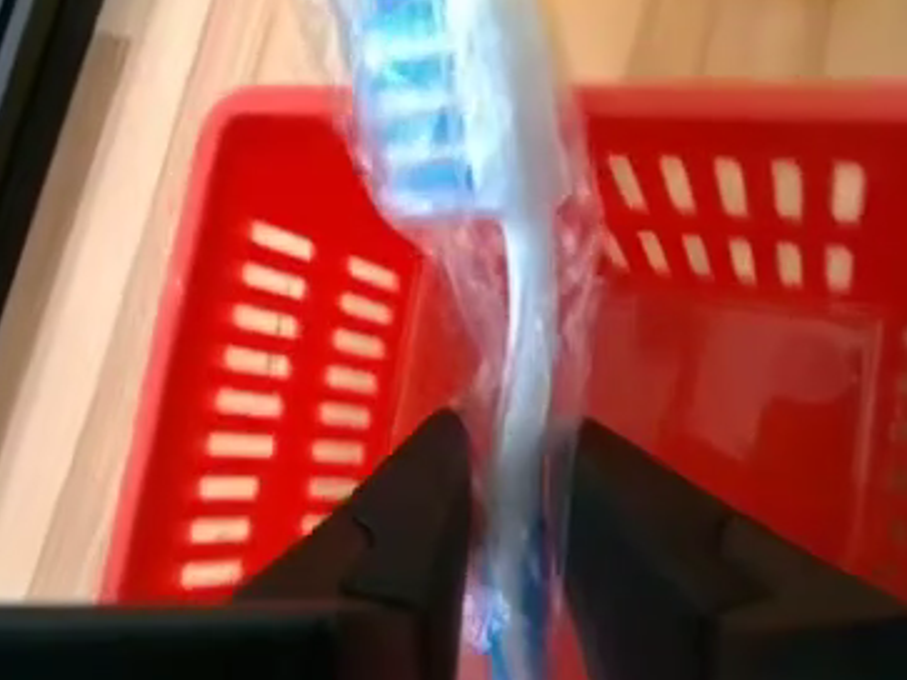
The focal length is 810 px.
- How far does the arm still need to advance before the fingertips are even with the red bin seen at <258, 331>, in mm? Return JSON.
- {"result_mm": 29}
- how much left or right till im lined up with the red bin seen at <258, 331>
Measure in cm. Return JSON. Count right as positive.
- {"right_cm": -4.0}
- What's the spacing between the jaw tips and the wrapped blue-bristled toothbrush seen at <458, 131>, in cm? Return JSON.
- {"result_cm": 4.7}
